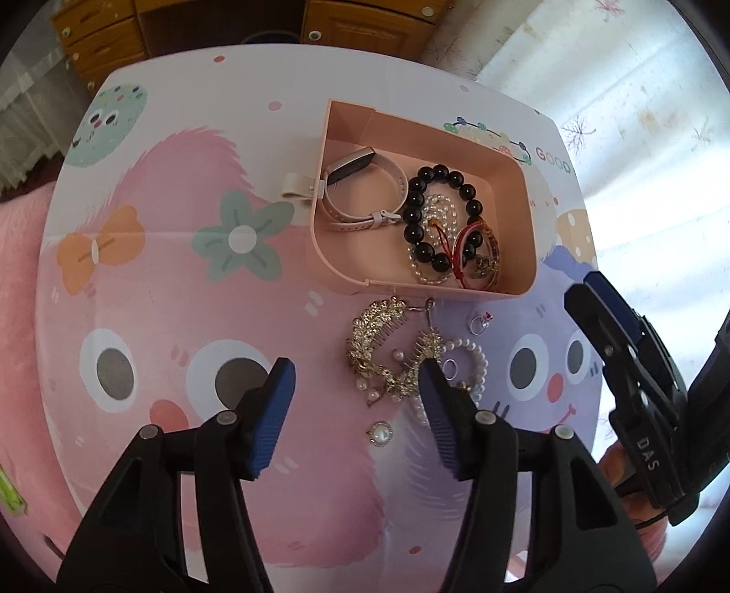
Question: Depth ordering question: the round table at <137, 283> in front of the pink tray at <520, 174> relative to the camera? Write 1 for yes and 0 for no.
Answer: 1

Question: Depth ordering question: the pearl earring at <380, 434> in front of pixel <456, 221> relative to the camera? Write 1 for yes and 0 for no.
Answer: 1

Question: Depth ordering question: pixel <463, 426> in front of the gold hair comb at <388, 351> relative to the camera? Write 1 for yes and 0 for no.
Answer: 1

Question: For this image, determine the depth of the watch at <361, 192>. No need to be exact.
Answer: Approximately 9 inches.

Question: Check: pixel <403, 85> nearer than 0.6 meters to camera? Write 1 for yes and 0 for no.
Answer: 1

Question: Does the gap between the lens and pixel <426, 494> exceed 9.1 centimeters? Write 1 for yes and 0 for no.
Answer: 1

